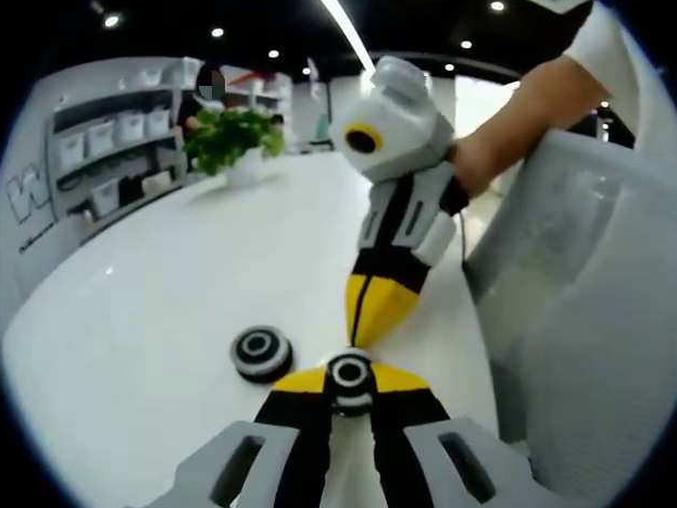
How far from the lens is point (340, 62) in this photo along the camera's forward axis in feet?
12.37

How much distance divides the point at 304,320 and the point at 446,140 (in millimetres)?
175

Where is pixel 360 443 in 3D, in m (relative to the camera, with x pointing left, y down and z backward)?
(-0.011, 0.103, -0.095)

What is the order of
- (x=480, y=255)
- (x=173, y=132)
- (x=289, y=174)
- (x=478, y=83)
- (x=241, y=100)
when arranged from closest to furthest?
(x=480, y=255) < (x=289, y=174) < (x=173, y=132) < (x=241, y=100) < (x=478, y=83)

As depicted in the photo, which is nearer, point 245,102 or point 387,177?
point 387,177

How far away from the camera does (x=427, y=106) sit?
0.409ft

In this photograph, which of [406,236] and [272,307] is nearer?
[406,236]

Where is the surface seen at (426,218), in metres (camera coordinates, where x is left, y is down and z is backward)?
(-0.052, -0.021, -0.129)

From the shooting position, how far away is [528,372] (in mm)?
117

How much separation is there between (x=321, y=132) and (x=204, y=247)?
6.154 ft

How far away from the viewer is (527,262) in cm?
16.6

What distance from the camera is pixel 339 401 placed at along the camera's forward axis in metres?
0.11

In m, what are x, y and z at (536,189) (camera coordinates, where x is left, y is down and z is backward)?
(-0.197, -0.066, -0.162)

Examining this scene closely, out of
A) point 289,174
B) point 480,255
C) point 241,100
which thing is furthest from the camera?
point 241,100

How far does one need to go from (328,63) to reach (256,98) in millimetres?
2175

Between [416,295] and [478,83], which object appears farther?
[478,83]

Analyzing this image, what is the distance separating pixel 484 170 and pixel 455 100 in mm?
5276

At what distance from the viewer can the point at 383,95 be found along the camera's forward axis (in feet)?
0.40

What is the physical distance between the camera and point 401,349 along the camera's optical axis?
15.3cm

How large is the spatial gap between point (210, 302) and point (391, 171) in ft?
0.69

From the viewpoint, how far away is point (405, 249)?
13.2cm

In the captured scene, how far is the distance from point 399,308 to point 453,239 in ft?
0.70

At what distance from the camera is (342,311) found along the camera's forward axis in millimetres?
193
